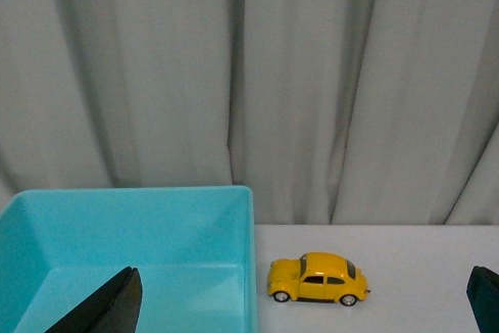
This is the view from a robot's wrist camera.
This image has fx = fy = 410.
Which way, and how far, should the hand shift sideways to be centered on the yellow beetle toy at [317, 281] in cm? right 4.8
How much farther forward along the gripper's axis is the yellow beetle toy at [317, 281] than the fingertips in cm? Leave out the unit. 23.1
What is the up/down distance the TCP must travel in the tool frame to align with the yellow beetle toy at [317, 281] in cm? down 22.2
